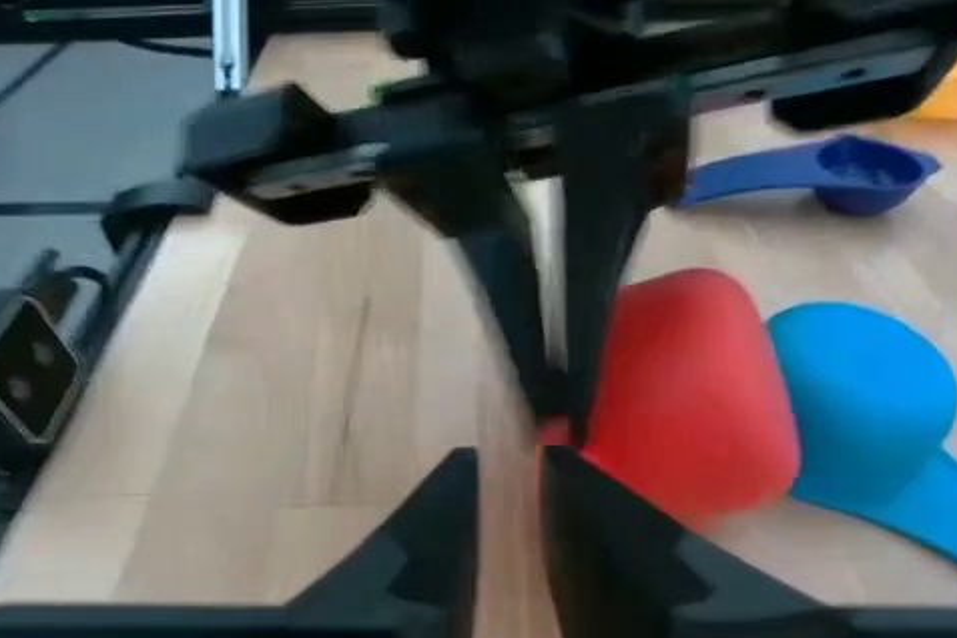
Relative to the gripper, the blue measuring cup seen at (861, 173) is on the right.
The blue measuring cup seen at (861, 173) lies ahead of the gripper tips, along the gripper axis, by 25.4 cm.
